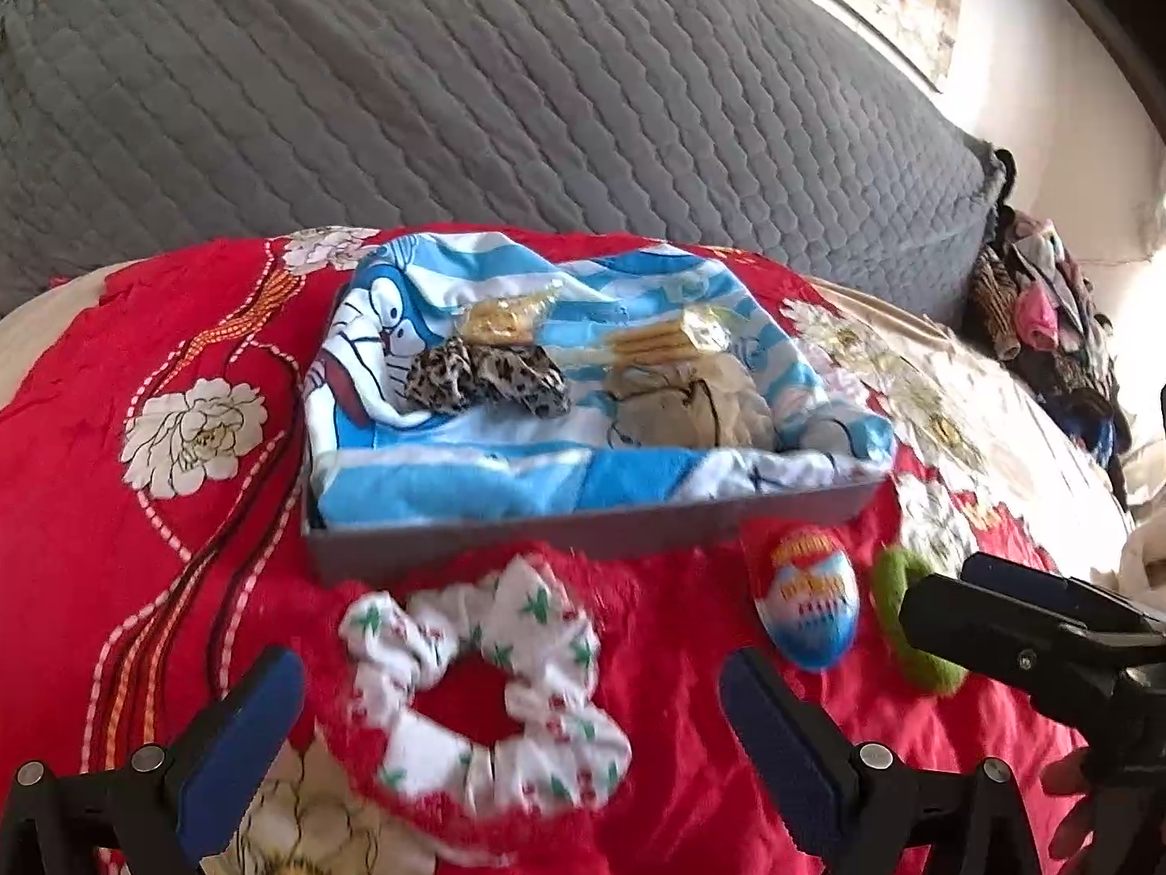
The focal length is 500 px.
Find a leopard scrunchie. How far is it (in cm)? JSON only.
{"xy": [489, 379], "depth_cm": 22.3}
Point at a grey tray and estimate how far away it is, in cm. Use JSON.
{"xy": [589, 530], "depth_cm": 19.8}
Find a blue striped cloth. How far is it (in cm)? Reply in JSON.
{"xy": [524, 478], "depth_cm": 18.3}
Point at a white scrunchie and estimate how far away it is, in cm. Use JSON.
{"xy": [489, 698], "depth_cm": 16.4}
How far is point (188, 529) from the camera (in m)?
0.19
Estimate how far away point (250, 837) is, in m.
0.12
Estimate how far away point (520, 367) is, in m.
0.22
